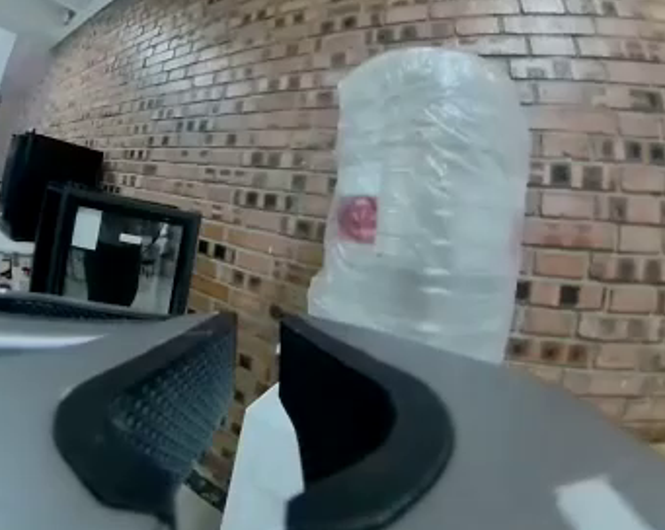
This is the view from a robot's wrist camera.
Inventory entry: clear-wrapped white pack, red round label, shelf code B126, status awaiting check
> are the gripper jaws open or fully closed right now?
open, with a gap between them
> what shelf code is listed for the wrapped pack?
B126
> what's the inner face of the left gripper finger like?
It's dark with a grid of small raised bumps.
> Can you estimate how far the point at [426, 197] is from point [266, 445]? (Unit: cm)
approx. 32.7 cm
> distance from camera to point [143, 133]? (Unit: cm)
approx. 95.8 cm
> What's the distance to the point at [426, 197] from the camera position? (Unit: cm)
approx. 29.2 cm
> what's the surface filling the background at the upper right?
brickwork
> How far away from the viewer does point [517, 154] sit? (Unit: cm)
approx. 30.4 cm
